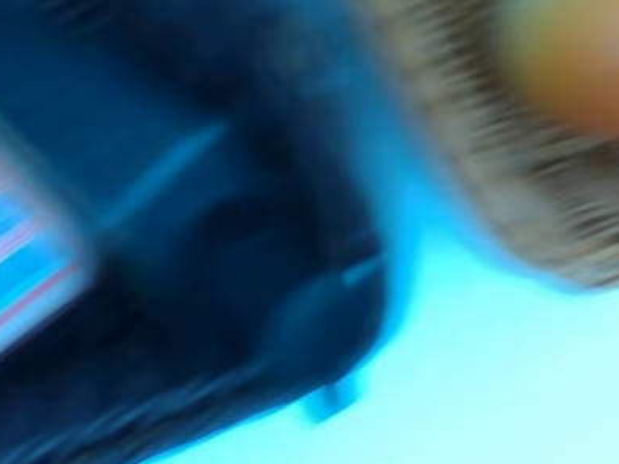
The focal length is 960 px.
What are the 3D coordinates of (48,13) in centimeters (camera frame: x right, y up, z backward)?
(-8.0, 6.7, -29.6)

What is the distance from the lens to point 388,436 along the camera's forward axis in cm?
30.6

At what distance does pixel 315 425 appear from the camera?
304 mm

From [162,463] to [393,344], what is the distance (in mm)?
82

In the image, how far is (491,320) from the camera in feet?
1.031

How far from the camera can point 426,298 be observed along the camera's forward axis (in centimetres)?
31.2

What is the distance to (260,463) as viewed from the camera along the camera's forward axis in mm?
300

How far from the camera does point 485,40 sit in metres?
0.313

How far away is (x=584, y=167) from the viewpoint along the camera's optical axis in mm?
311

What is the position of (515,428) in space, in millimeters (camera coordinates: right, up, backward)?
(65, -63, -311)

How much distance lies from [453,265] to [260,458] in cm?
8.7

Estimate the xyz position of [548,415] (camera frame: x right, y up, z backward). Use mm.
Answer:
(76, -59, -313)

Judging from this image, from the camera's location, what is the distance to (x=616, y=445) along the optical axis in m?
0.315

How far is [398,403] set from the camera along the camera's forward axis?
30.7 cm

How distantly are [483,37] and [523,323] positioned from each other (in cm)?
9.2
